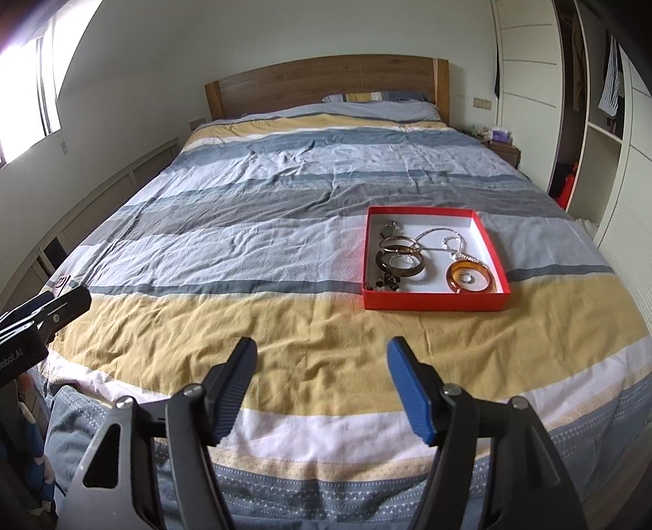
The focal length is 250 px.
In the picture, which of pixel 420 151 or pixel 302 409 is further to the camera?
pixel 420 151

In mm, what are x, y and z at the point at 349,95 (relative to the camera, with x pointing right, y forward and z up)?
(189, 1422, 1254)

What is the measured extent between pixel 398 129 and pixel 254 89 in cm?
117.6

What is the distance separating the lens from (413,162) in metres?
0.711

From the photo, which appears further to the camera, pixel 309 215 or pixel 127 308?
pixel 309 215

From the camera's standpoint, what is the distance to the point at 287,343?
0.955 ft

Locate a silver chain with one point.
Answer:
[448, 241]

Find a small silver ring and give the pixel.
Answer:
[465, 278]

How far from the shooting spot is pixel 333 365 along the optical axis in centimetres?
26.9

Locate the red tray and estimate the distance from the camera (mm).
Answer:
[436, 303], 293 mm

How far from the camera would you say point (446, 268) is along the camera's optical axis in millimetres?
357

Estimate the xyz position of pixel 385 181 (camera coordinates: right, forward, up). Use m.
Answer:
(0.165, 0.612, 0.245)

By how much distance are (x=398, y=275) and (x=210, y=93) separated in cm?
208.0

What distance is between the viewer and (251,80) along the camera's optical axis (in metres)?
1.422

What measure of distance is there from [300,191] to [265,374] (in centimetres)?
47.0

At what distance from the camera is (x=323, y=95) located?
1479 mm

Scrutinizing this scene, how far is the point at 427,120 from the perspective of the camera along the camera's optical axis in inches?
48.67

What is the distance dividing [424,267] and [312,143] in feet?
2.815

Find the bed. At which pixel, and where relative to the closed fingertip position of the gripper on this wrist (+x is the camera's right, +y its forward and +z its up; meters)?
[285, 195], offset (-0.094, 0.467, 0.232)

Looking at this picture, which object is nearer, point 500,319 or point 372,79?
point 500,319

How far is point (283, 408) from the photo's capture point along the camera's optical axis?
9.43 inches
